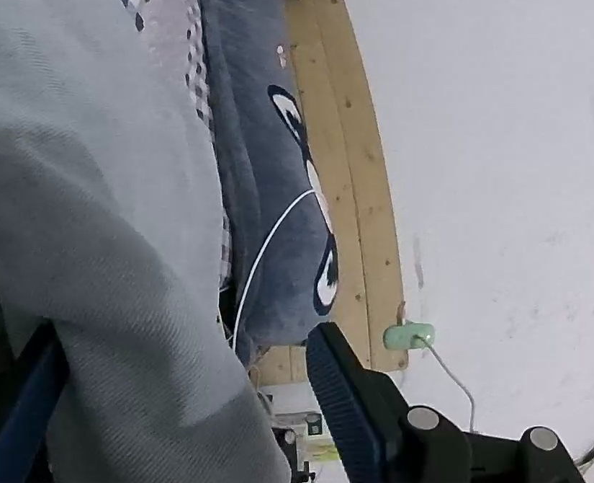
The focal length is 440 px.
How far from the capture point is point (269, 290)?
723mm

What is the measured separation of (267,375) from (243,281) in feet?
1.37

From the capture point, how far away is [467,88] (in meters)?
1.20

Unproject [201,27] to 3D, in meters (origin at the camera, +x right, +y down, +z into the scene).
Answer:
(-0.176, -0.430, 0.796)

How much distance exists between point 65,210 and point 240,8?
0.93 m

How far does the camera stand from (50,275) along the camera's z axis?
0.330 feet

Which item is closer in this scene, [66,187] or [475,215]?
[66,187]

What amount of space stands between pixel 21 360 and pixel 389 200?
41.99 inches

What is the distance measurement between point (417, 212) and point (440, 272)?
16.7 cm

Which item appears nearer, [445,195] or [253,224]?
[253,224]

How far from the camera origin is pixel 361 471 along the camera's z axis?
0.08 m

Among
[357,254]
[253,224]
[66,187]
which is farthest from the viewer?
[357,254]

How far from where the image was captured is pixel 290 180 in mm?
778

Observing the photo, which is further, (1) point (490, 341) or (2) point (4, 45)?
(1) point (490, 341)

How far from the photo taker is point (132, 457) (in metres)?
0.10

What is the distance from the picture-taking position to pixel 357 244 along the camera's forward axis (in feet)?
3.55

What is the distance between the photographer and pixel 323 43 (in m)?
1.17

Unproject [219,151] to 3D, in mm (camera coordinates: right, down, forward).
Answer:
(-137, -160, 768)

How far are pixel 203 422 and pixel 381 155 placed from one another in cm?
107.3

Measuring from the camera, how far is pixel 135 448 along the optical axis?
10.3 cm

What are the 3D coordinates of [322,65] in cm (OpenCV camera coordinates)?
(8.8, -47.8, 115.7)

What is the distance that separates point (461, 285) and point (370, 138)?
451mm

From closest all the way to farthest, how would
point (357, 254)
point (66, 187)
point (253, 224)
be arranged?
1. point (66, 187)
2. point (253, 224)
3. point (357, 254)
